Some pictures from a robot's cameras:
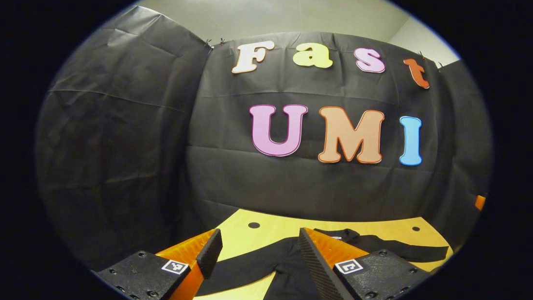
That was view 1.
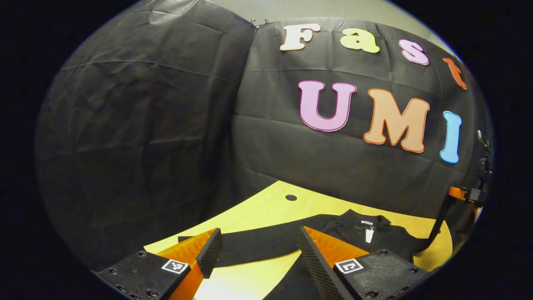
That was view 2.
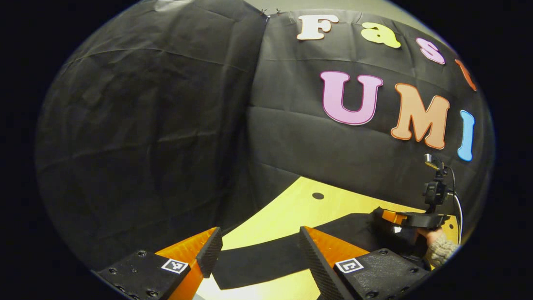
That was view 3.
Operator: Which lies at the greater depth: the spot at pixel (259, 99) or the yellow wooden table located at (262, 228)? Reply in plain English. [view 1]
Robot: The spot at pixel (259, 99) sits farther back.
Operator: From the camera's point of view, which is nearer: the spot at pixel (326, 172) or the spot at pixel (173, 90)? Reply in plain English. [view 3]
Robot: The closer one is the spot at pixel (173, 90).
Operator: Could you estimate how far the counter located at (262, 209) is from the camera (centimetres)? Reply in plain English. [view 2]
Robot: Looks like 50.8 centimetres.
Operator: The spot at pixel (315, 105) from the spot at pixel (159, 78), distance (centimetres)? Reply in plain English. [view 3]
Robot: About 70.3 centimetres.
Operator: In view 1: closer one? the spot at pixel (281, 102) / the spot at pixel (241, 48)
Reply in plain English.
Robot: That would be the spot at pixel (281, 102).
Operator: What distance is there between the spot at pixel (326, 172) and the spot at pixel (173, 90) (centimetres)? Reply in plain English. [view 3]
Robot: ~78.9 centimetres
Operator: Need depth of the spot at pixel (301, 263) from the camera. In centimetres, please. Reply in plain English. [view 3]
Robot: Around 24.9 centimetres.
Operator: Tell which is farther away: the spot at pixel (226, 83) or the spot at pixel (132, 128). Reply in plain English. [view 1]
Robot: The spot at pixel (226, 83) lies farther out.
